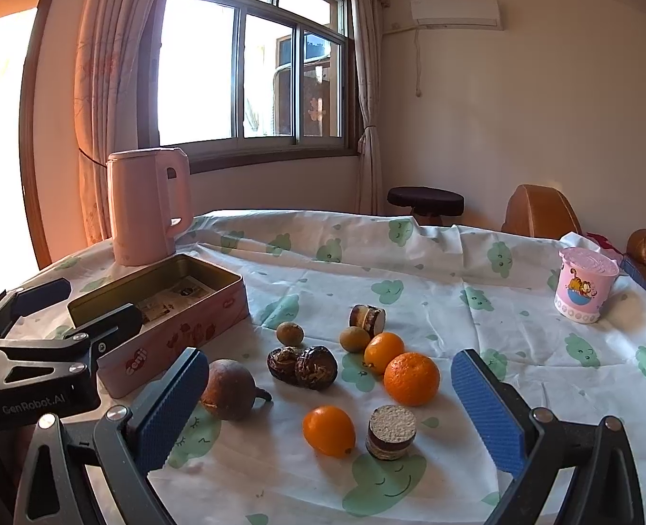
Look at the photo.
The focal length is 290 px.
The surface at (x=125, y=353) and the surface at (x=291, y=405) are 15 centimeters apart.
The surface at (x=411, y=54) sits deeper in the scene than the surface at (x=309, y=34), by 36 centimeters.
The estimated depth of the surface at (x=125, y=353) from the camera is 21 centimeters.
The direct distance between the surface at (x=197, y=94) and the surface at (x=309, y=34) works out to 108 centimeters.
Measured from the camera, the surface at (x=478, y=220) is 223 centimeters away.
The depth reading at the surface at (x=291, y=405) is 22 centimeters.
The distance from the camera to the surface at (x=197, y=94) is 123 centimeters.
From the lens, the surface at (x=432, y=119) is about 218 centimeters away.
